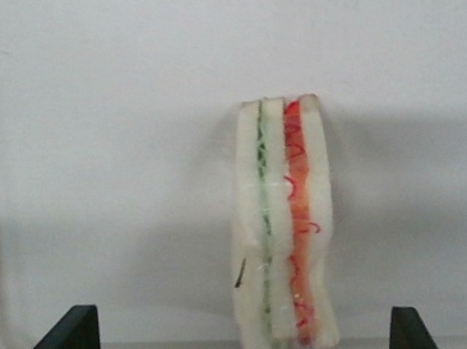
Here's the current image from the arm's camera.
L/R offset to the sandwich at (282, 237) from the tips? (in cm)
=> right 1.1 centimetres
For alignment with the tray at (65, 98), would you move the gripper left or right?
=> left
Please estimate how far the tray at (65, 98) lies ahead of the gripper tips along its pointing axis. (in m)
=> approx. 0.145 metres
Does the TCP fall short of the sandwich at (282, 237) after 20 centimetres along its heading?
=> nope
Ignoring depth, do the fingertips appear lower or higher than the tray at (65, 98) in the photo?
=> lower
